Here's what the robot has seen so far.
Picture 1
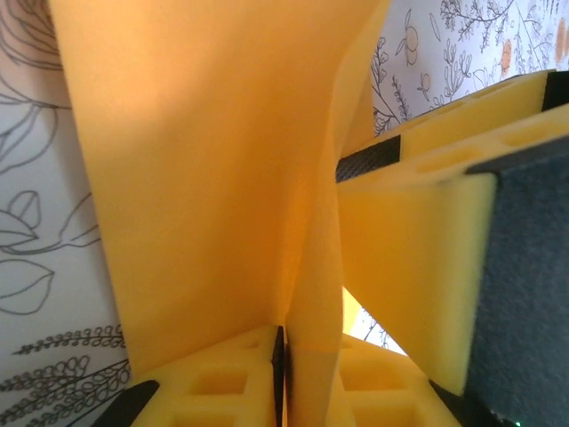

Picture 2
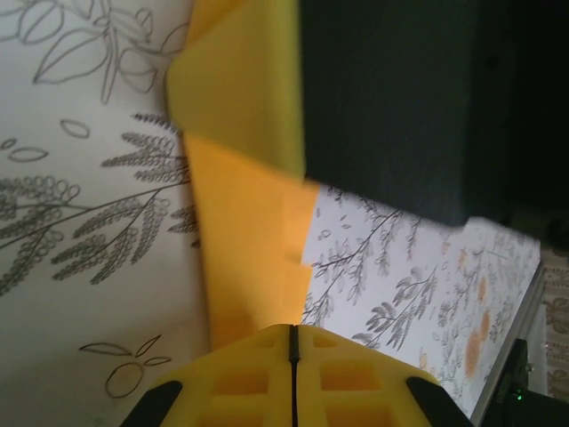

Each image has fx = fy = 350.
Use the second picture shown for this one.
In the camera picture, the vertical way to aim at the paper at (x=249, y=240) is up.
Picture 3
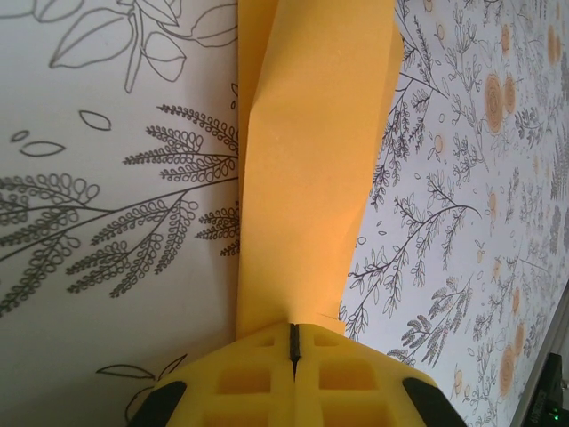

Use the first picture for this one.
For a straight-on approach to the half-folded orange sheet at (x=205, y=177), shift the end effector 1 in to the left and 2 in up.
